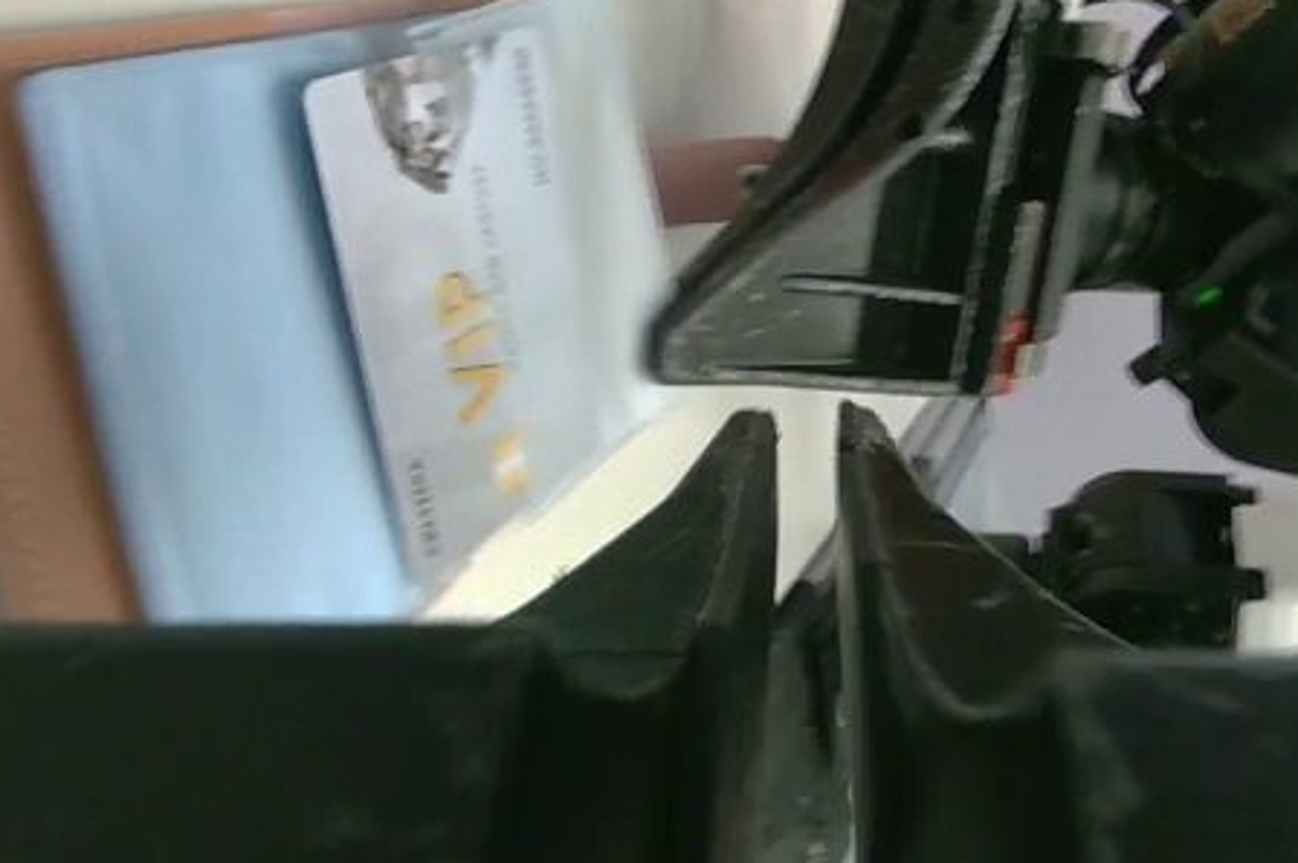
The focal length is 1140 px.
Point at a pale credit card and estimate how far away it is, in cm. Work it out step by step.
Position in the image: (450, 215)
Endpoints: (417, 27), (525, 511)
Span in pixels = sqrt((525 - 417)^2 + (511 - 27)^2) = 496 px
True span ≈ 9.6 cm
Depth = focal length * true span / span in pixels = 1140 * 9.6 / 496 = 22.1 cm
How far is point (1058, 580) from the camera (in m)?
0.44
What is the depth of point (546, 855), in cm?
4.5
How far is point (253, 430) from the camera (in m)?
0.16
